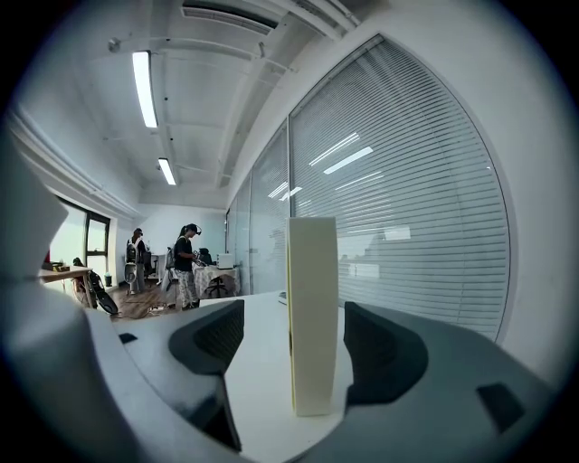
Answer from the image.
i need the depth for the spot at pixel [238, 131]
Around 244.2 cm
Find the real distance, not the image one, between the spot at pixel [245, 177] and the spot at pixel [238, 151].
Around 139.1 cm
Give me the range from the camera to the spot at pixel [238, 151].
Around 304.8 cm
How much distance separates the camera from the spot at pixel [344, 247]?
Around 61.8 cm
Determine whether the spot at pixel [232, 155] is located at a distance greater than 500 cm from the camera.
No
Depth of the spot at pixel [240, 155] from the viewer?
Around 301.5 cm
